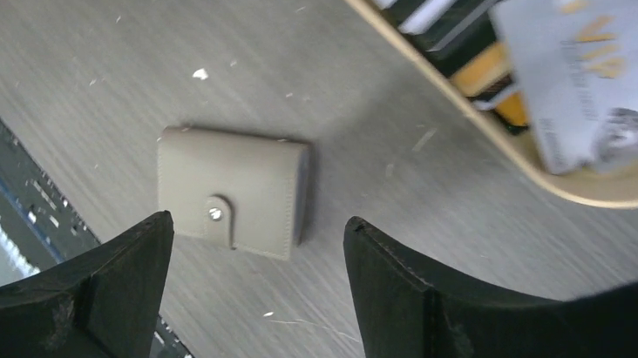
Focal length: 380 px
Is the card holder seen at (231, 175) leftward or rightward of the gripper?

left

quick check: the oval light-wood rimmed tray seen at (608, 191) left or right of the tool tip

right

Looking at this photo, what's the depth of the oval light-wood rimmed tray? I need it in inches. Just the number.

6.3

